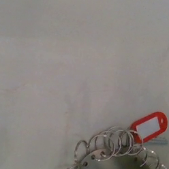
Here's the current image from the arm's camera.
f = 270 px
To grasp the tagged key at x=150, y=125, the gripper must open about 0.9 in.
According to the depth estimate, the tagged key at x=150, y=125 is 10.4 in from the camera.
